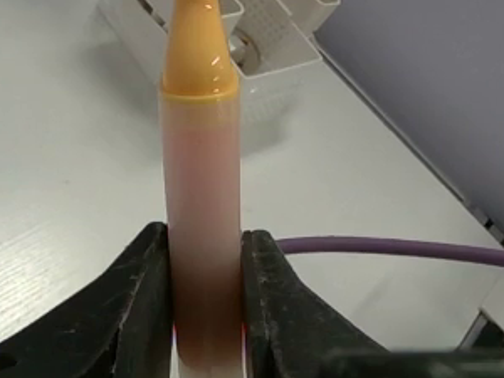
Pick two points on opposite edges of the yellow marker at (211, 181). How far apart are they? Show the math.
Physical span ≈ 1.4 cm
Opposite edges: (166, 182), (240, 181)
Span in the image = √((240 - 166)² + (182 - 181)²) = 74 px
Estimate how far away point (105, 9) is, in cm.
68.1
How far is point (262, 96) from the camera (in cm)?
64.7
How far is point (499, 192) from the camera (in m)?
0.84
